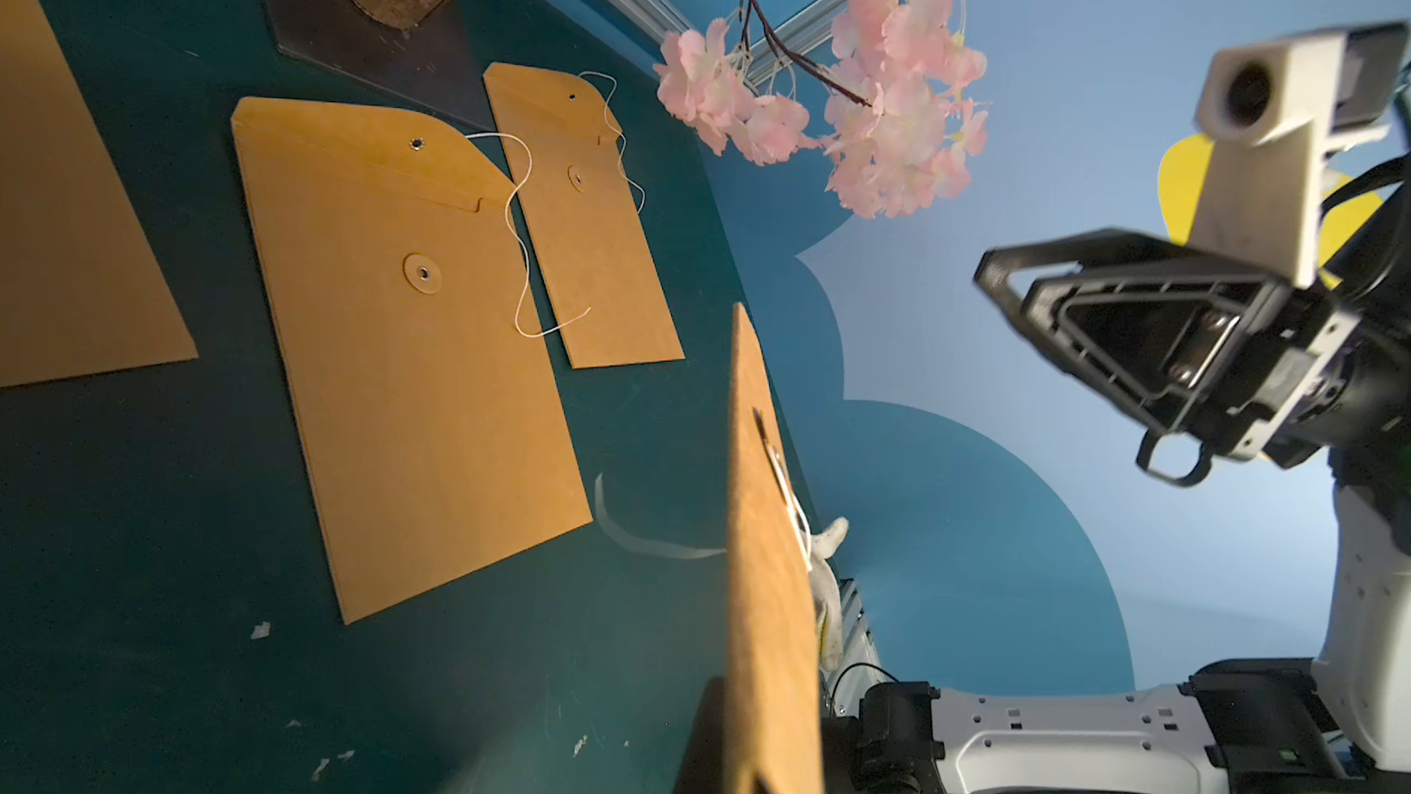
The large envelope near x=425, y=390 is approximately 13.9 centimetres in width.
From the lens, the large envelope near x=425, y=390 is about 30.7 centimetres away.
